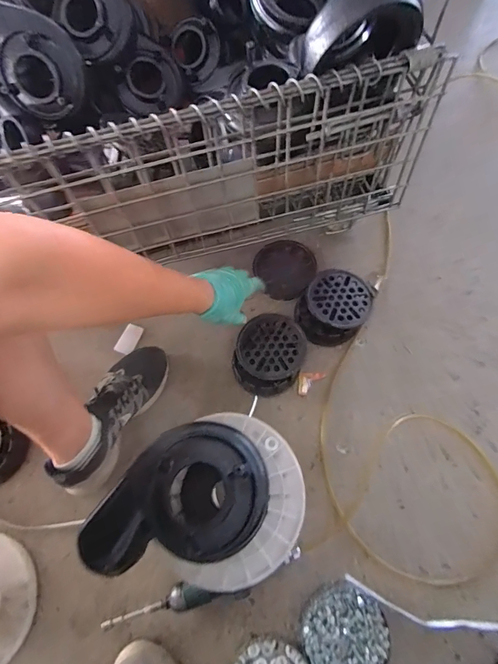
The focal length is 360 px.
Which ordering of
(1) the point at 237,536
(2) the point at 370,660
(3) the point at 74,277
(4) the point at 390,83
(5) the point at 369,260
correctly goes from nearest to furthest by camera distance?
(3) the point at 74,277, (1) the point at 237,536, (4) the point at 390,83, (2) the point at 370,660, (5) the point at 369,260

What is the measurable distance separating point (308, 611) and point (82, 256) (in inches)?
23.74

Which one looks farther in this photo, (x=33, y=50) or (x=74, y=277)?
(x=33, y=50)

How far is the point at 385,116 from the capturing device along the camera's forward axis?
0.498m

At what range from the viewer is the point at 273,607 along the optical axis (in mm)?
561

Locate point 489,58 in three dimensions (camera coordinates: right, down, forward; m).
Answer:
(0.674, -0.766, 0.997)

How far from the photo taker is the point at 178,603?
1.819ft

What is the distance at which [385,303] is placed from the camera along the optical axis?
2.700 ft

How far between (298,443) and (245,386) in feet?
0.476

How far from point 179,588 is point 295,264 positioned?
63.1cm

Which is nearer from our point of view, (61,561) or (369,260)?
(61,561)

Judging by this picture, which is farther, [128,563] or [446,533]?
[446,533]

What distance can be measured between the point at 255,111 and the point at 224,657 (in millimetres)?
766

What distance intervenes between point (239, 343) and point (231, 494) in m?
0.348

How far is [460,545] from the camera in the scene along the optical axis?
0.586m

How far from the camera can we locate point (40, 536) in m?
0.620

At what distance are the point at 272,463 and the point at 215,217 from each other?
37.5 cm

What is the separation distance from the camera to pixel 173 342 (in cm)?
77.2

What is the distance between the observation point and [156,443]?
425 millimetres

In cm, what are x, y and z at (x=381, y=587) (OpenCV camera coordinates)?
(21.0, 40.3, 56.3)

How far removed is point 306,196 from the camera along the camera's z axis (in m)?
0.678

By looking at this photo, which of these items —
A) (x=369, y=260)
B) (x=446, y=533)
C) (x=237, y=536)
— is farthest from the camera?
(x=369, y=260)

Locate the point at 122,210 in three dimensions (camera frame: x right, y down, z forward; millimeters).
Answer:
(-180, -172, 505)
